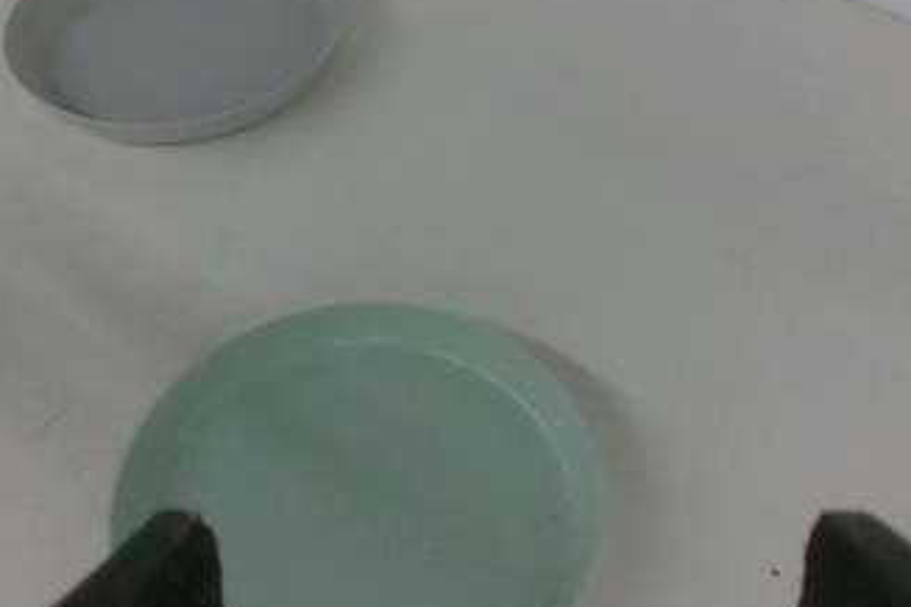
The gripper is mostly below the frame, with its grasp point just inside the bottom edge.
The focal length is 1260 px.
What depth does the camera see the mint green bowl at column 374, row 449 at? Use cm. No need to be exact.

51 centimeters

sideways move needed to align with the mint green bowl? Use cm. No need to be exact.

left by 4 centimeters

